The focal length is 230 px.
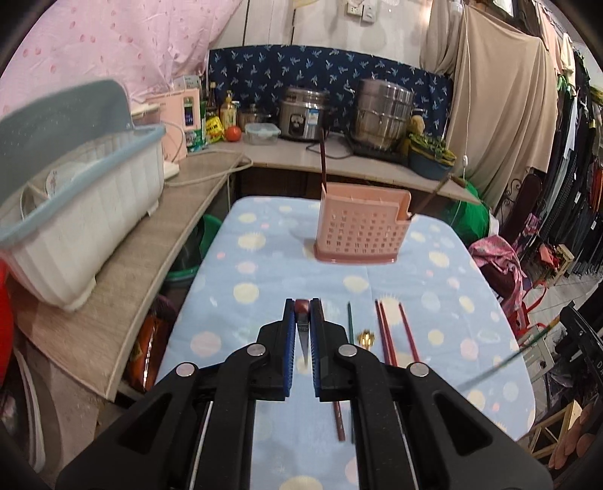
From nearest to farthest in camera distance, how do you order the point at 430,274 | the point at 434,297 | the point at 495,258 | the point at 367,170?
the point at 434,297 < the point at 430,274 < the point at 367,170 < the point at 495,258

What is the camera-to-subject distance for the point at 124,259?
321 millimetres

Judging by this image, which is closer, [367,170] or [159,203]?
[159,203]

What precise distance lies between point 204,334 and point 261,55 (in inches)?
52.62

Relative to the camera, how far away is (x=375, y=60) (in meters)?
0.94

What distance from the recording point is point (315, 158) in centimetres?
86.9

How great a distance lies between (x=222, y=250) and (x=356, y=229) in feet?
0.90

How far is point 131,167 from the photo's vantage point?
0.29 metres

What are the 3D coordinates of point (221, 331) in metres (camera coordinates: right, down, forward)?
(-0.126, 0.135, 0.326)

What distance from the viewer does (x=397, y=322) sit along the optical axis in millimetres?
367

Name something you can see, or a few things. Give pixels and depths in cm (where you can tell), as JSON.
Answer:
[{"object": "table", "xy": [264, 264], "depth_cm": 45.0}, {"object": "pink basket", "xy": [360, 236], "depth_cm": 43.5}, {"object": "spoon", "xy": [364, 336], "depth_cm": 33.4}, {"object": "dish rack", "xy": [75, 196]}]

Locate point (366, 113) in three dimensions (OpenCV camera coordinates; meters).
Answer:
(0.278, -0.572, 0.868)

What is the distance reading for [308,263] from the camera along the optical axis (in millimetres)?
466

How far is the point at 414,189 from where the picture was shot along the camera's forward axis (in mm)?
939

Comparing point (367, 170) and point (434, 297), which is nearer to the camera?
point (434, 297)

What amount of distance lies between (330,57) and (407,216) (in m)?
1.08

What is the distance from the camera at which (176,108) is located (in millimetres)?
572

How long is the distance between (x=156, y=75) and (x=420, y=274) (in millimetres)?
1100
